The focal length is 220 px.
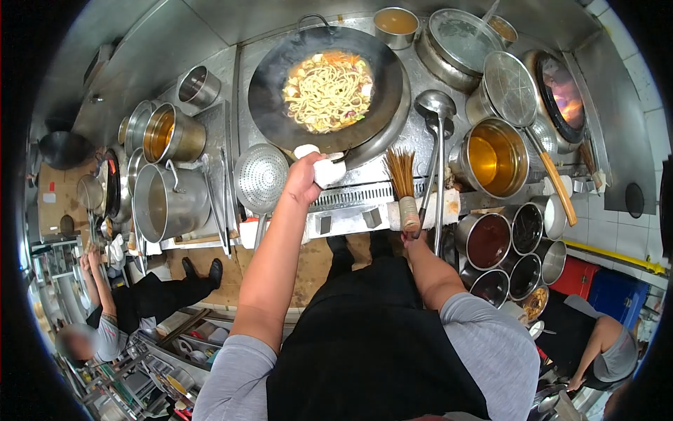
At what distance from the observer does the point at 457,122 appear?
0.694 metres

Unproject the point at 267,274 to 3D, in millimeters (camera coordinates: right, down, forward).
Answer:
(-144, 120, 356)

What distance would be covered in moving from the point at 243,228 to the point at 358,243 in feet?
3.040

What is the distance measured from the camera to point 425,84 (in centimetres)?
69.4

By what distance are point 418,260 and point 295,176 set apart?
1.357ft

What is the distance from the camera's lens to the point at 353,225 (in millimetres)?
674

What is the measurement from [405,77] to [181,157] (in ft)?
2.747

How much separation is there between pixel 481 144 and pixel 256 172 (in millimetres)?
804

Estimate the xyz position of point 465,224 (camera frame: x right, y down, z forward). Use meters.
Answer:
(0.375, 0.051, 0.615)

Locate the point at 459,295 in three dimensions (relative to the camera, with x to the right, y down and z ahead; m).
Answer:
(0.210, 0.165, 0.343)

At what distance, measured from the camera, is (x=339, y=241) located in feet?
4.922

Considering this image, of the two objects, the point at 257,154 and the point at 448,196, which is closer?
the point at 448,196

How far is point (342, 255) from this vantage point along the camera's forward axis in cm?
136.6

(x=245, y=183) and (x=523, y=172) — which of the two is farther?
(x=245, y=183)

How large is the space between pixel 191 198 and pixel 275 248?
0.554 metres

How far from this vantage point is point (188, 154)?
631 mm

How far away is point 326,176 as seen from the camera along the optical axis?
1.559 ft

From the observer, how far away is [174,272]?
150.9 centimetres

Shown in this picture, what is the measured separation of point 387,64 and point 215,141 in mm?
685

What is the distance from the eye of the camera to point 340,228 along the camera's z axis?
0.674 meters

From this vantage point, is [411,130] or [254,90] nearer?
[254,90]
